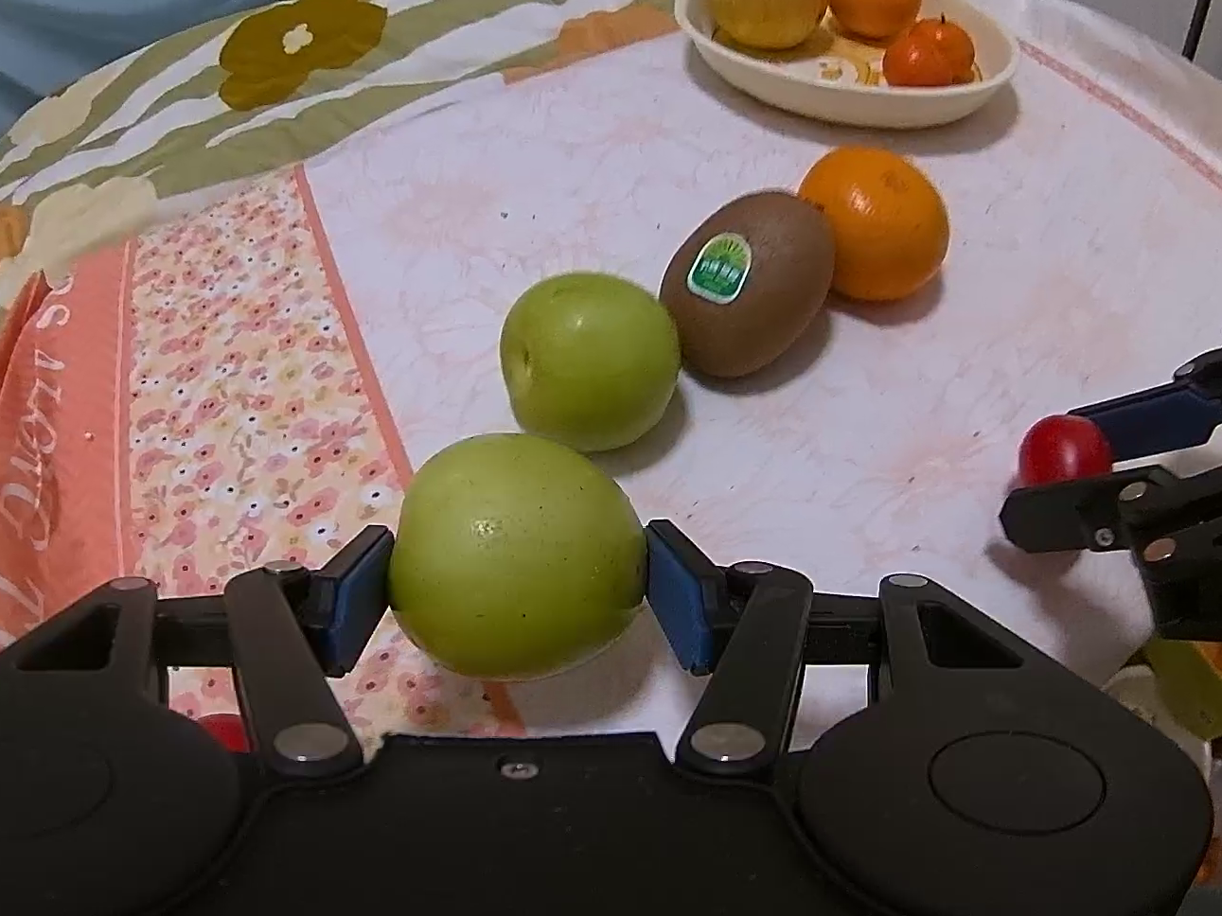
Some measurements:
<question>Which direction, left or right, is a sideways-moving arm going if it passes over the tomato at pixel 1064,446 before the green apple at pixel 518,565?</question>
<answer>Left.</answer>
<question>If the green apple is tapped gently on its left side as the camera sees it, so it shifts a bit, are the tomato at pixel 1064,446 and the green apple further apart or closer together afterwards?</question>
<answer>Closer together.</answer>
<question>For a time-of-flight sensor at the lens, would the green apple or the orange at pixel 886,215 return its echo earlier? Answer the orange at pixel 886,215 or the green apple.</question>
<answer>The green apple.</answer>
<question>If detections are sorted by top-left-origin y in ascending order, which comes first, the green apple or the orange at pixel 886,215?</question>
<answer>The orange.</answer>
